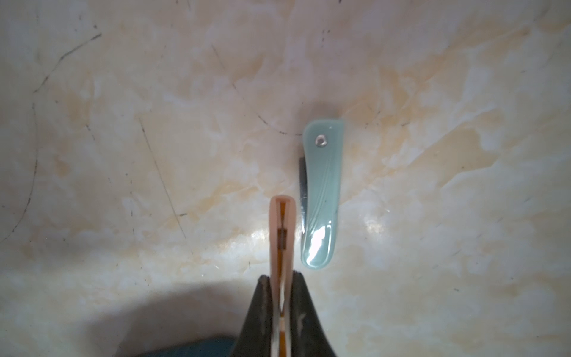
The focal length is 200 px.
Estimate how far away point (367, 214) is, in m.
0.130
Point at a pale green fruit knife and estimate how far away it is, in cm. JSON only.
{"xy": [320, 165], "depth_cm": 11.3}
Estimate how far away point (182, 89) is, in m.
0.115
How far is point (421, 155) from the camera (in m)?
0.113
